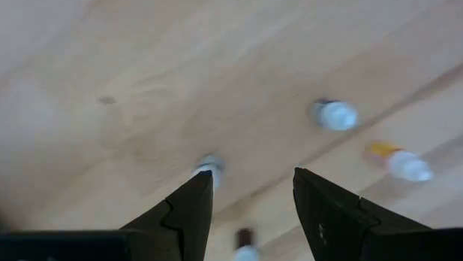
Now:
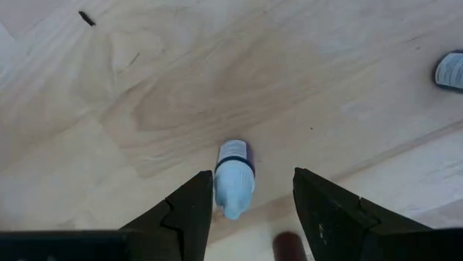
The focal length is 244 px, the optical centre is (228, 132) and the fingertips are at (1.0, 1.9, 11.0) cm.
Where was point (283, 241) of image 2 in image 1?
[239, 236]
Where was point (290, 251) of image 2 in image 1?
[246, 244]
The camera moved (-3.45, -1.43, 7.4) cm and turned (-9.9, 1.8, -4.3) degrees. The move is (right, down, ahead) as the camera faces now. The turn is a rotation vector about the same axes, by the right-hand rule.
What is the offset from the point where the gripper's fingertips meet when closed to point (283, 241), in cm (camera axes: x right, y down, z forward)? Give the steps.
Match in image 1: (239, 236)
Lens distortion: small
Without the rotation = (239, 236) rotated by (9.9, -1.8, 4.3) degrees = (225, 189)
Parallax in x = 225 - 283 = -58 px
Pixels from centre = 225 - 228 = -3 px
Depth = (focal length · move right - pixels from centre · move ahead) / parallax = (244 · (-3.45) - (-3) · 7.4) / (-58) = (-841.8 - (-22.2)) / (-58) = -819.6 / (-58) = 14.1 cm
Right of the camera = (x - centre x) · depth / focal length = (283 - 228) · 14.1 / 244 = 3.2 cm
Down from the camera = (y - centre y) · depth / focal length = (241 - 132) · 14.1 / 244 = 6.3 cm
From the fingertips = (right, down, depth) - fingertips = (3.2, 6.3, 14.1) - (1.0, 1.9, 11.0) = (2.2, 4.4, 3.1) cm
If I closed now, would that point be between the fingertips? no
